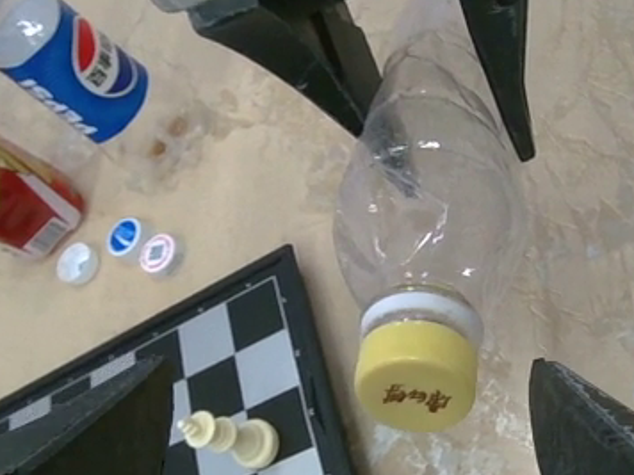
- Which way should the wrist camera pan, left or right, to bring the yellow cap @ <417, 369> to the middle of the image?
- Right
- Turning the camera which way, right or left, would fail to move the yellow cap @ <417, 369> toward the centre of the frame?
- Left
